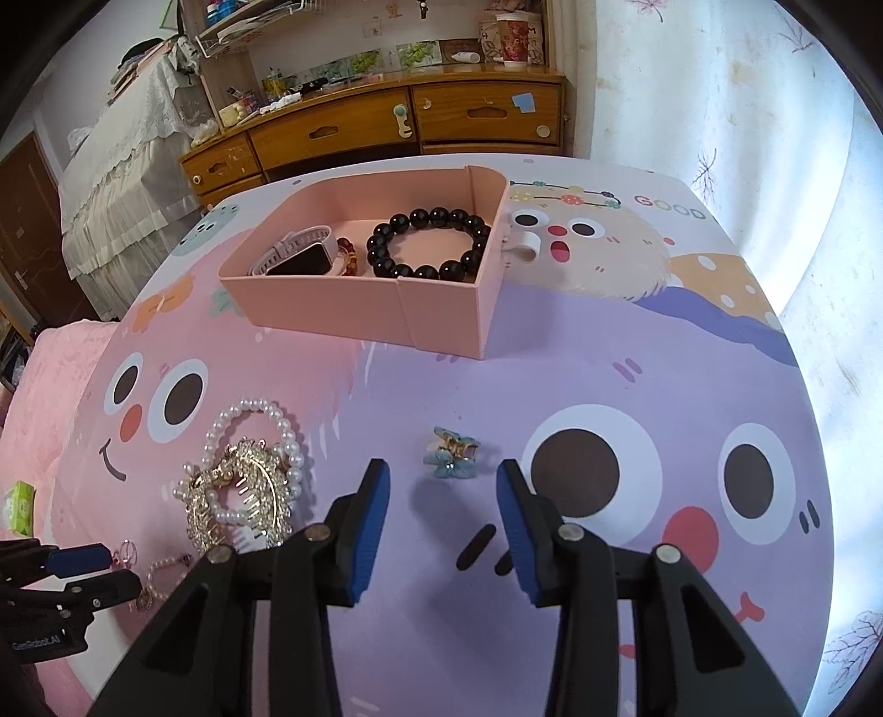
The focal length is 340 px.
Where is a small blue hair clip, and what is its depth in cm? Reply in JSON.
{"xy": [455, 454], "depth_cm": 13.5}
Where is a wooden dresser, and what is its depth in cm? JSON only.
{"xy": [452, 108], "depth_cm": 58.3}
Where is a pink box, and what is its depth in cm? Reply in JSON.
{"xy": [442, 317], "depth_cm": 15.2}
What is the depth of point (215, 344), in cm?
20.9
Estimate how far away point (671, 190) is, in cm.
26.6
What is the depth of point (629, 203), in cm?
24.8
